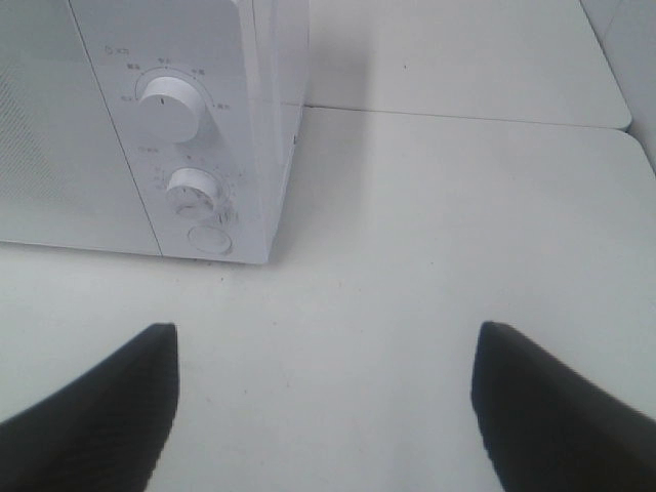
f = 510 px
From the lens, the spot at [418, 203] is about 0.515 m away.
The spot at [317, 364] appears at a camera distance of 0.400 m.
The distance between the lens and the spot at [654, 244] is 0.489 m.
The actual distance between the spot at [418, 203] and the spot at [336, 39] is close to 0.317 m.
